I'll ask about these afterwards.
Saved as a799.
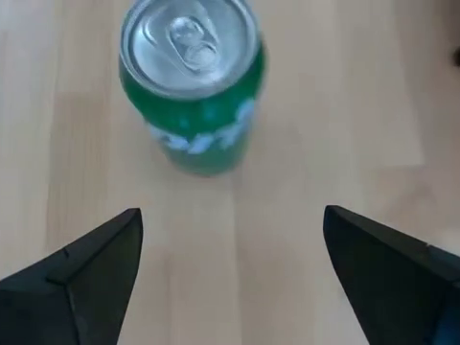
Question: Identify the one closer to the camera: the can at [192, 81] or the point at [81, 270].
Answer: The point at [81, 270].

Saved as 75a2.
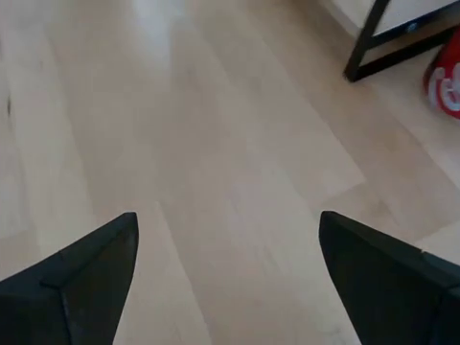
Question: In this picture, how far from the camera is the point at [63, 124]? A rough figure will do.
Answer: About 26 cm.

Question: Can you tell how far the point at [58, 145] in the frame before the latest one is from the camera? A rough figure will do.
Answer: About 23 cm.

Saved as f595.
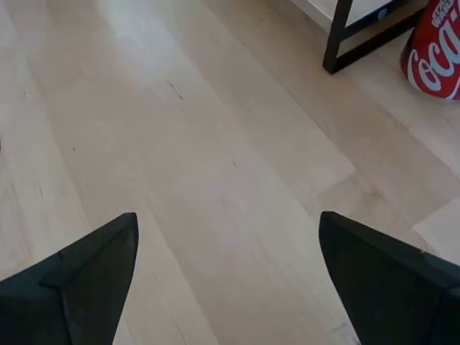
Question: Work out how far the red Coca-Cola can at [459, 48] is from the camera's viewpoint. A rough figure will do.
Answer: About 20 cm.

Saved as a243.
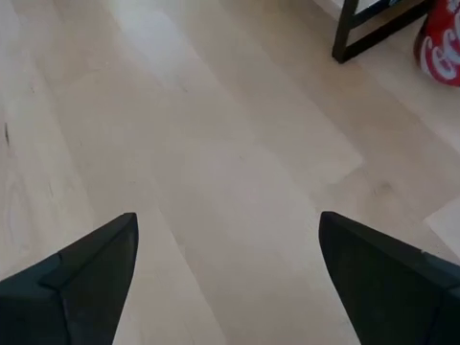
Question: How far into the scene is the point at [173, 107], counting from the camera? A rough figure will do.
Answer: About 26 cm.

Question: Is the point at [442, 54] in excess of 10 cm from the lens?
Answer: Yes.

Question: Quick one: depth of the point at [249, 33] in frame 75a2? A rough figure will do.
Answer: About 29 cm.

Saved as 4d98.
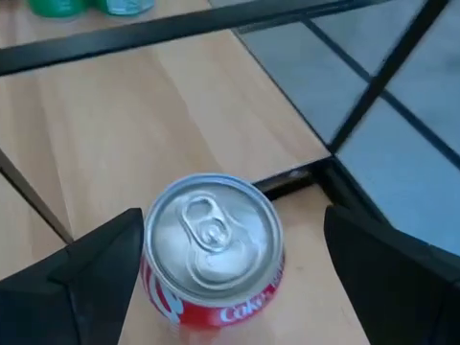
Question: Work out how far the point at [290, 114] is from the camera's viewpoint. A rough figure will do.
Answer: About 28 cm.

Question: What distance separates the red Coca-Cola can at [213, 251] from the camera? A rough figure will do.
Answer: About 10 cm.

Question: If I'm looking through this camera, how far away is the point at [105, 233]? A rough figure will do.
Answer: About 8 cm.

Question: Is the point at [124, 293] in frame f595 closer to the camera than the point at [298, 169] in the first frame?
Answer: Yes.

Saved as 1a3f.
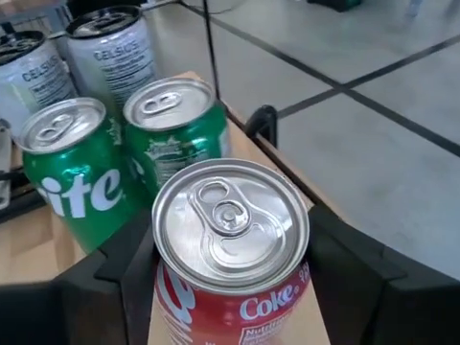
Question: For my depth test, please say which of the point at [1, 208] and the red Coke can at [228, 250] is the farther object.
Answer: The point at [1, 208].

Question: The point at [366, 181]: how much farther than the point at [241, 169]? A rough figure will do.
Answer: About 141 cm.

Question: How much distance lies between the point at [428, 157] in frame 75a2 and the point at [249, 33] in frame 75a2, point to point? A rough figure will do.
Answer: About 18 cm.

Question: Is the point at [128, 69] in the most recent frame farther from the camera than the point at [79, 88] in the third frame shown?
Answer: No.

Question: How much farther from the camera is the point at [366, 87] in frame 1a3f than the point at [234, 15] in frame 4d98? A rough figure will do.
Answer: 201 cm.

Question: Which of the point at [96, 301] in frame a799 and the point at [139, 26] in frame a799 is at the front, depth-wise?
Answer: The point at [96, 301] in frame a799.

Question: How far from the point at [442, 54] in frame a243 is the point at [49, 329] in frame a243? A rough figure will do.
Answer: About 26 cm.

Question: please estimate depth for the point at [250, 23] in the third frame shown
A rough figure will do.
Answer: About 30 cm.

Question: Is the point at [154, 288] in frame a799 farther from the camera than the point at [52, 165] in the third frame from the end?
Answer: No.

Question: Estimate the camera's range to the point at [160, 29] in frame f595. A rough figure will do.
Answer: About 31 cm.

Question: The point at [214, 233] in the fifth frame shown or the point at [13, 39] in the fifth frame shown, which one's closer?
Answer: The point at [214, 233] in the fifth frame shown.

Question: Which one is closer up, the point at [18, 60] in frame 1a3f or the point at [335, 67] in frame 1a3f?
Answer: The point at [18, 60] in frame 1a3f.

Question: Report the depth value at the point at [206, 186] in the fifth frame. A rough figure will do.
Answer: About 12 cm.

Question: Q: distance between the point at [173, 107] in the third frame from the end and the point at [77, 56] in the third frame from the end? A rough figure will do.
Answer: About 13 cm.

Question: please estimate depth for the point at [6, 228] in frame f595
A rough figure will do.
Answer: About 23 cm.

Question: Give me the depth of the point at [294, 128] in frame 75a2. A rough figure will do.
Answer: About 25 cm.

